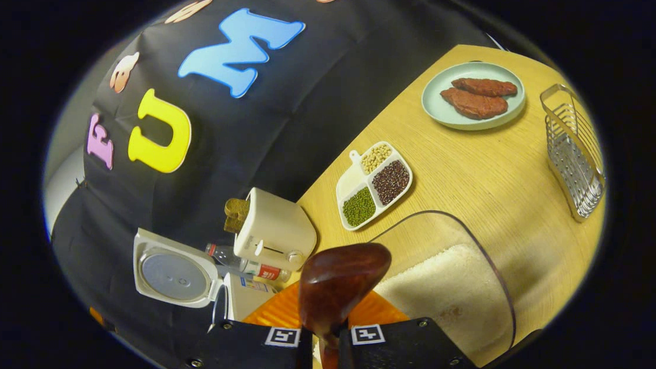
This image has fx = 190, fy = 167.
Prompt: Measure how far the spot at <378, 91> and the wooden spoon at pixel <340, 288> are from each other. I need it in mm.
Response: Roughly 576mm in a straight line.

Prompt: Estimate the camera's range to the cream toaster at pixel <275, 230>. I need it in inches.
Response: The cream toaster at pixel <275, 230> sits about 13.3in away.

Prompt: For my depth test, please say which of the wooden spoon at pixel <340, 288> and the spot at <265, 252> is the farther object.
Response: The more distant is the spot at <265, 252>.

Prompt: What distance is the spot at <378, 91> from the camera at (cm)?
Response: I'd say 48.8cm.

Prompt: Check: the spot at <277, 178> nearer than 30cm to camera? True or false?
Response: False.

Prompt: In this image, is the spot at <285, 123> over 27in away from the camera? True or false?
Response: False.

